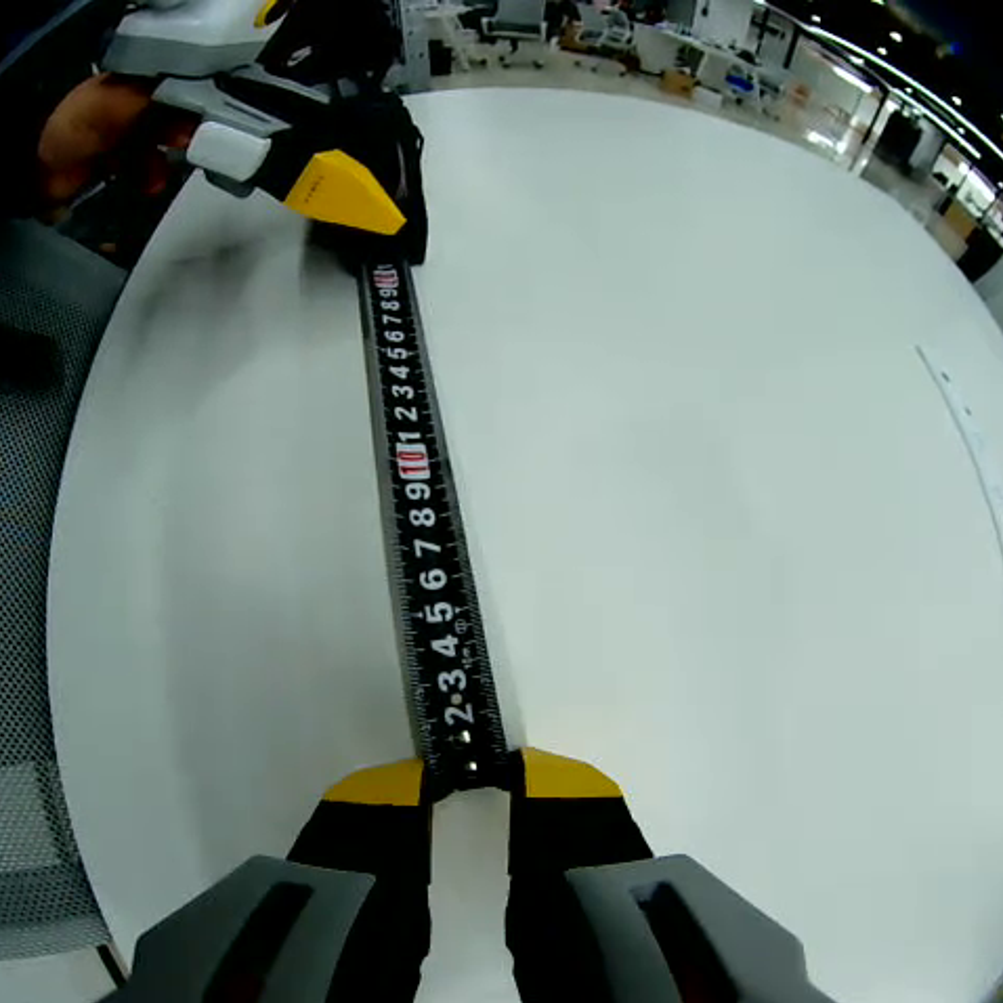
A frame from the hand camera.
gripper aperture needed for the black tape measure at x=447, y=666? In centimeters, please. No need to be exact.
2 cm
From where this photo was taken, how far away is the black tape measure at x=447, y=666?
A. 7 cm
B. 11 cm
B
